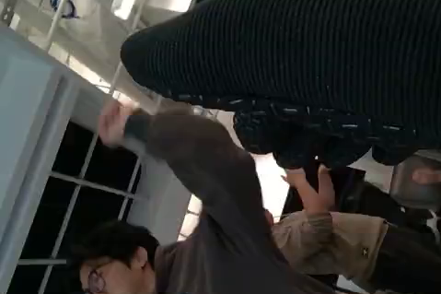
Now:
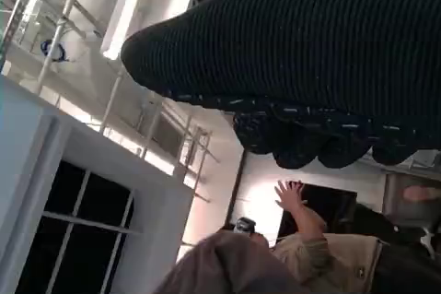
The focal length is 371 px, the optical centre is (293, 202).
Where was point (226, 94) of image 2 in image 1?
on the gripper
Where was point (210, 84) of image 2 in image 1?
on the gripper
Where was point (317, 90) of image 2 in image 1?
on the gripper
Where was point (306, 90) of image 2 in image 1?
on the gripper
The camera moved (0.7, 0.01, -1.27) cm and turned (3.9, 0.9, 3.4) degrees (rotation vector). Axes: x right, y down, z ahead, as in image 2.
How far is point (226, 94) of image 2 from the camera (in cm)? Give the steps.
Same point in image 1: it moves with the camera, so can't triangulate
Depth by eye ≈ 8.8 cm
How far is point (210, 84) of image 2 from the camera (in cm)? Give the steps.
Same point in image 1: it moves with the camera, so can't triangulate
Depth by eye ≈ 8.7 cm
